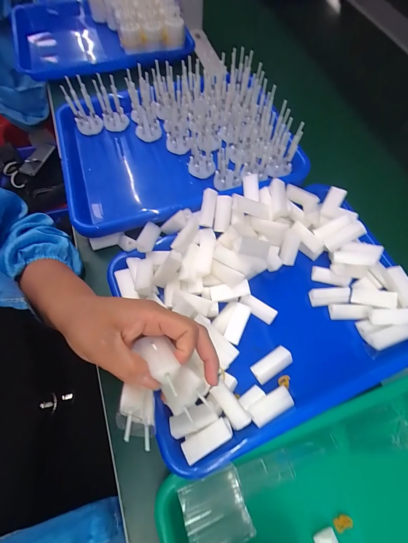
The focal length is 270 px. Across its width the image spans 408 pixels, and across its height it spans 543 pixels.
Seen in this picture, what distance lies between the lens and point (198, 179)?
39.2 centimetres

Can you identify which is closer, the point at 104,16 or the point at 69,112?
the point at 69,112

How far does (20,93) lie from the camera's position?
0.833m

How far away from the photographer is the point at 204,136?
0.412 metres

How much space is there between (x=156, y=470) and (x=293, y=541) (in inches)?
5.69

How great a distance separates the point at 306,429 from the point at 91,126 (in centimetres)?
49.4

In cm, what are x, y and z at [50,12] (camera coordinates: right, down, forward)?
(-34.1, -57.3, 59.0)

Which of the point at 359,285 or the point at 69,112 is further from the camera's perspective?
the point at 69,112

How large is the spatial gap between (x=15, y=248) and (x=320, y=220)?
0.358 meters

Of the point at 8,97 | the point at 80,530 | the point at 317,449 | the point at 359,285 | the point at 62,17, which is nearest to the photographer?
the point at 80,530

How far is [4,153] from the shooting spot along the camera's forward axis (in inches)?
31.60

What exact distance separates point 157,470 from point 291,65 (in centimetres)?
75.0

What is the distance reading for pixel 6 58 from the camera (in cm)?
74.8

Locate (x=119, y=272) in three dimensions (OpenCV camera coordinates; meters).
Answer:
(-0.101, 0.001, 0.318)

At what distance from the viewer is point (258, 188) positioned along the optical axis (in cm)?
35.5

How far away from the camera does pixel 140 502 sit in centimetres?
26.8

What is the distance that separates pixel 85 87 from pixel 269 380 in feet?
1.485

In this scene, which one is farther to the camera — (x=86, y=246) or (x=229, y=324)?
(x=86, y=246)

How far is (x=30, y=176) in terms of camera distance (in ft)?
2.574

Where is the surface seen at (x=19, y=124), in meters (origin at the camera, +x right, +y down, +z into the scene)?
(-0.632, -0.505, 0.914)

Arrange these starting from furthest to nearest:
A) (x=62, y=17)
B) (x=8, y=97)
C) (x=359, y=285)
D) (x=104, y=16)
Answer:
(x=8, y=97), (x=62, y=17), (x=104, y=16), (x=359, y=285)

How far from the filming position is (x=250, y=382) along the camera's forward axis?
0.967 ft

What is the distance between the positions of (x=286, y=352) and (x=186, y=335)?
5.84 inches
